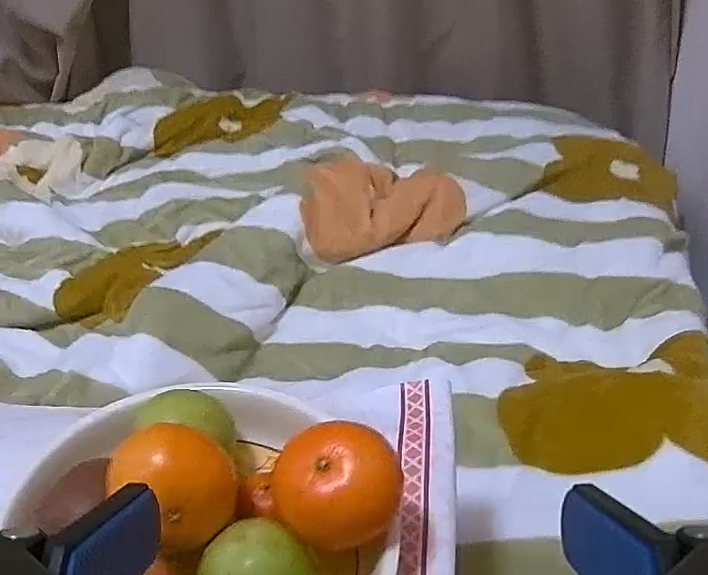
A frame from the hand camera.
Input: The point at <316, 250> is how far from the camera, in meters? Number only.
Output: 0.86
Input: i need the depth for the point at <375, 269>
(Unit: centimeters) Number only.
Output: 86
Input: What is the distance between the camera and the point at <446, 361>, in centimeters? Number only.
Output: 65
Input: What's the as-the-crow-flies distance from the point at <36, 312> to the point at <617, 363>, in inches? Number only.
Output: 26
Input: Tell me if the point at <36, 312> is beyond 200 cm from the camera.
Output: no
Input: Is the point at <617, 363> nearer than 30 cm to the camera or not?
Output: no
